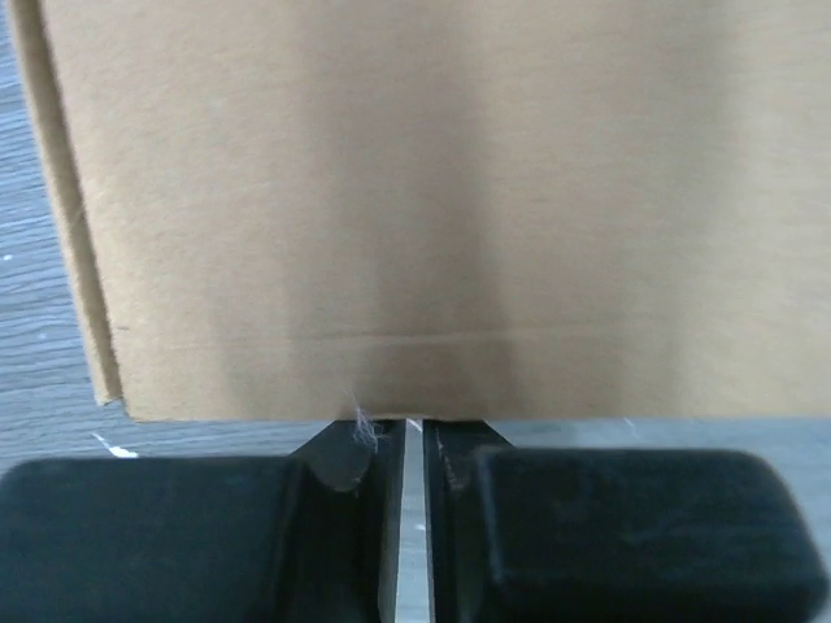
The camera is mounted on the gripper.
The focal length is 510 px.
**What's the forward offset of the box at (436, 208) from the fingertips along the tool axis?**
0.8 centimetres

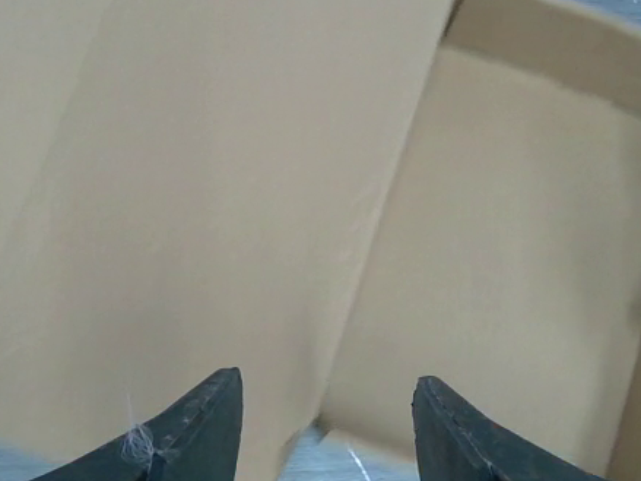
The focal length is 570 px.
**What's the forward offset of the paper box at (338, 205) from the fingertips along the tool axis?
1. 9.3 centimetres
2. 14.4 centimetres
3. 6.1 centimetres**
2

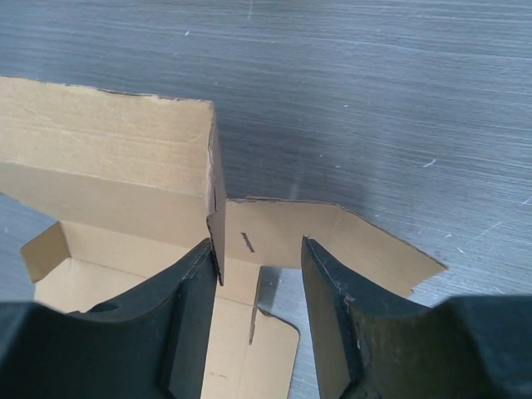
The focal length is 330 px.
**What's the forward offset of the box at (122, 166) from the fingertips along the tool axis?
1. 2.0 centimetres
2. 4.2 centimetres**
2

